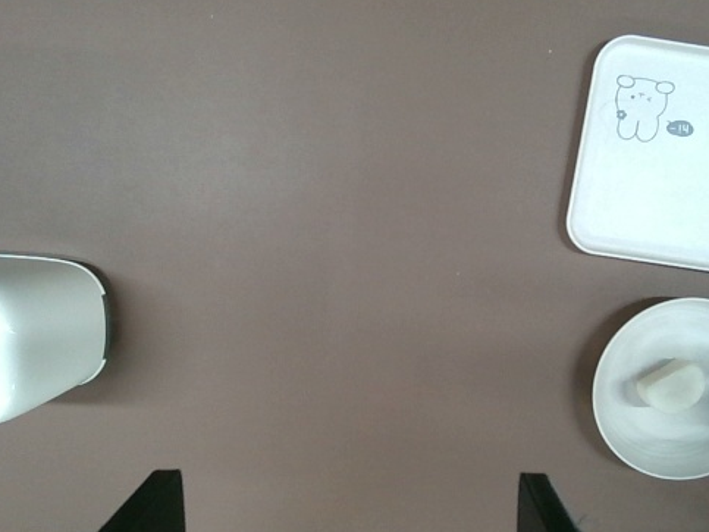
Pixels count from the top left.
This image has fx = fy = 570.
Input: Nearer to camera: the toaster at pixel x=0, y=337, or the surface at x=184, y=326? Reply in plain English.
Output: Of the toaster at pixel x=0, y=337 and the surface at x=184, y=326, nearest the camera position is the toaster at pixel x=0, y=337.
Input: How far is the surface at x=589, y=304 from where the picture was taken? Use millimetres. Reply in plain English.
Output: The surface at x=589, y=304 lies at roughly 593 mm from the camera.
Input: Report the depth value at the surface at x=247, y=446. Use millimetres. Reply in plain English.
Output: The estimated depth of the surface at x=247, y=446 from the camera is 625 mm.
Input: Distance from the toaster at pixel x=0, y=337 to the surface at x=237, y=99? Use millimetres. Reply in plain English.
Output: Going straight from the surface at x=237, y=99 to the toaster at pixel x=0, y=337 covers 308 mm.
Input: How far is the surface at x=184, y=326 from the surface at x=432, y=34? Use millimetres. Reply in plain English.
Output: A straight line from the surface at x=184, y=326 to the surface at x=432, y=34 would be 398 mm long.
